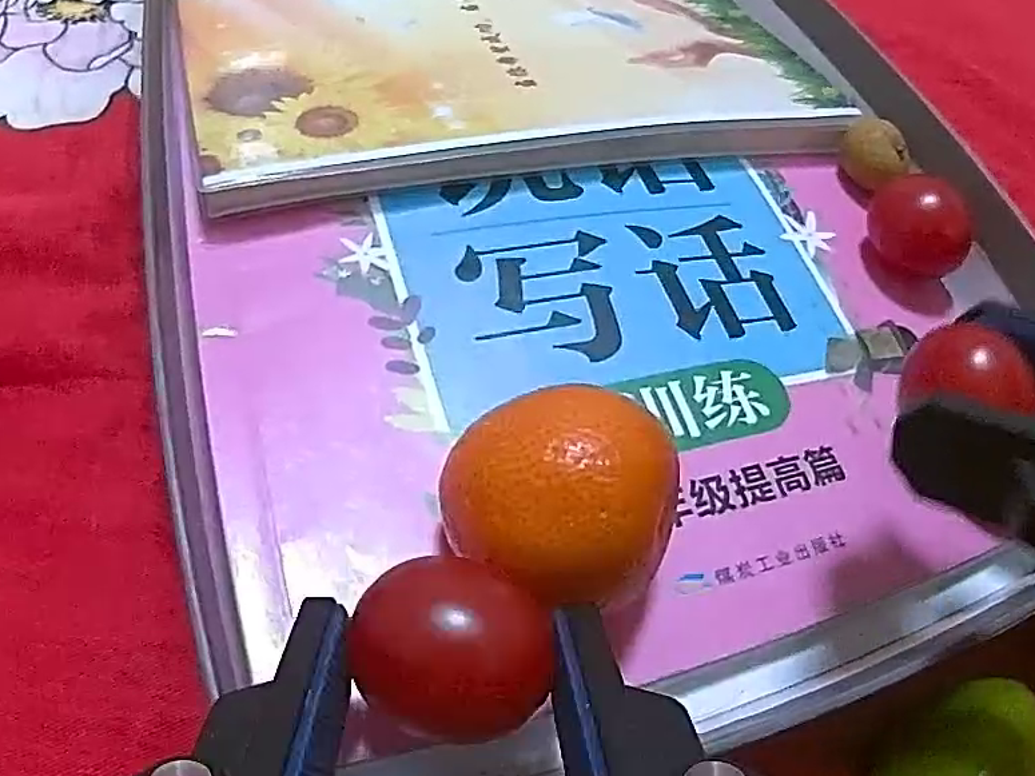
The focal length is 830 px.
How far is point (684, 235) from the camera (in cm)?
20.9
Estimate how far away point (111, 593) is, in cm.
14.6
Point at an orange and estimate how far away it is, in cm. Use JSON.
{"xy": [562, 494], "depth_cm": 12.5}
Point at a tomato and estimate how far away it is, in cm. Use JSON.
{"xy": [452, 648], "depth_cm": 10.9}
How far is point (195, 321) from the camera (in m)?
0.179
